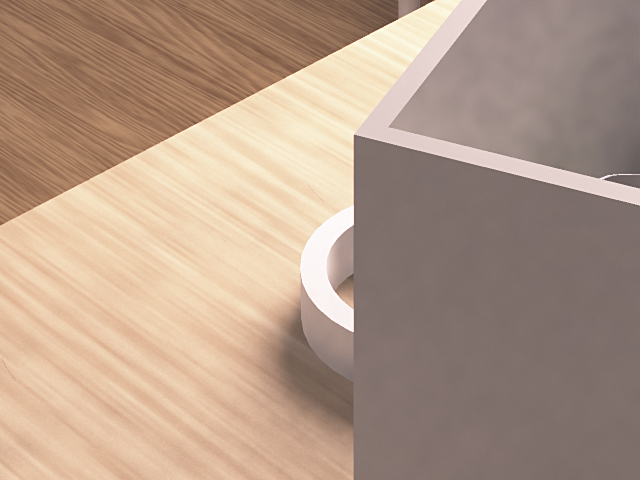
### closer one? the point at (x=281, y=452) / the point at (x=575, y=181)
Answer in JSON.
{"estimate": "point at (x=575, y=181)"}

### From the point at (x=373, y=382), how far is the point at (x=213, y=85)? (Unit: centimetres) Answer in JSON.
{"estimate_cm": 209.8}

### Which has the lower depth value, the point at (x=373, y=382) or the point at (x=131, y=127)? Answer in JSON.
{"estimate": "point at (x=373, y=382)"}

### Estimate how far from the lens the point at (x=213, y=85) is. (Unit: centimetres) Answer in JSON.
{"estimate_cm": 252.7}

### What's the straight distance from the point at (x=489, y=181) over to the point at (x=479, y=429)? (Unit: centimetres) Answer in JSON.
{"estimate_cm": 7.4}

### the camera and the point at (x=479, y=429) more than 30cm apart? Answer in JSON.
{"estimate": true}

